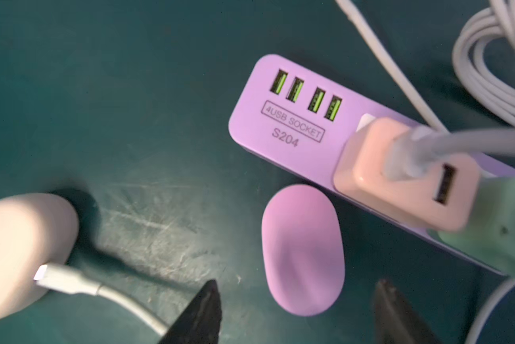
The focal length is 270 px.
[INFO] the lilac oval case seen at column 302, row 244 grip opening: 4.1 centimetres.
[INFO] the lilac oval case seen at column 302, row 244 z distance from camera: 13.3 centimetres.
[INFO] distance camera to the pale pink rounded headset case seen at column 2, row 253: 12.9 centimetres.
